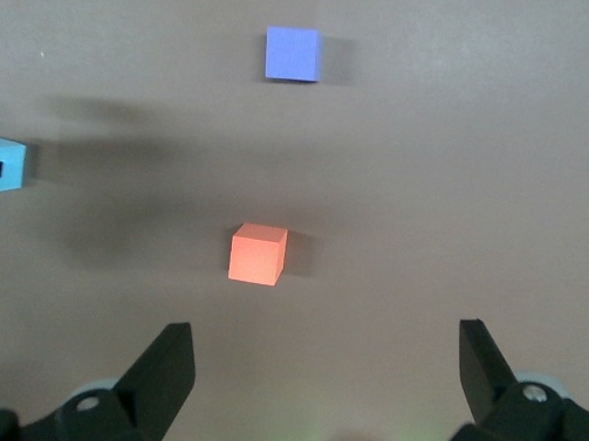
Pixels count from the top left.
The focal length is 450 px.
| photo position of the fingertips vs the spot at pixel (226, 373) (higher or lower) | higher |
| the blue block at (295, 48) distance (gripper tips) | 433 mm |
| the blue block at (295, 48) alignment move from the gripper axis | 58 mm left / 154 mm up |
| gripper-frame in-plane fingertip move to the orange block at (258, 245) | 113 mm left / 94 mm down |
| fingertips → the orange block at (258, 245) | 443 mm |
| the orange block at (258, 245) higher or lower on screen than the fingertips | higher |
